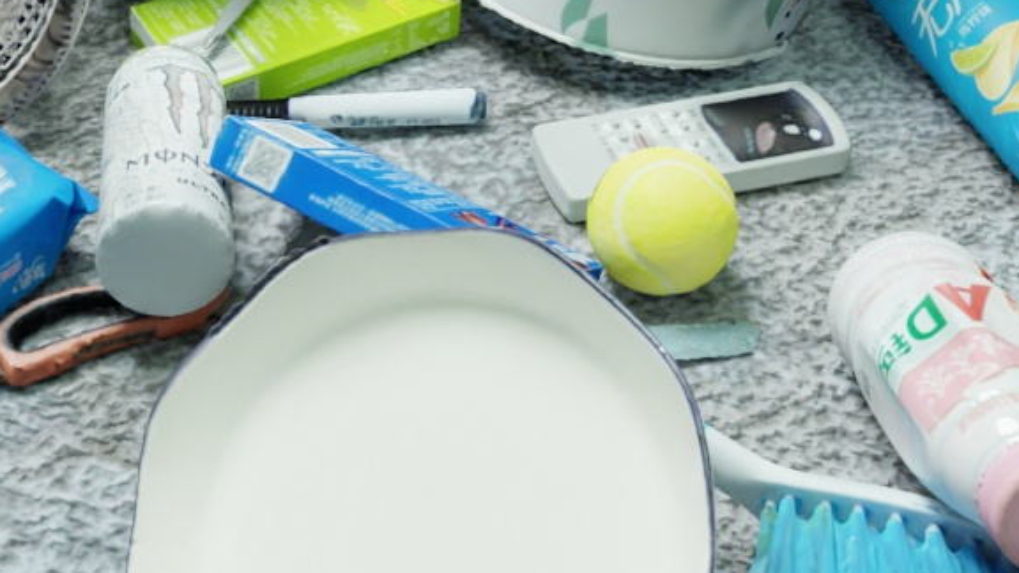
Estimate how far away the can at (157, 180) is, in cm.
72.7
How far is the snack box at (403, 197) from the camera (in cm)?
69.4
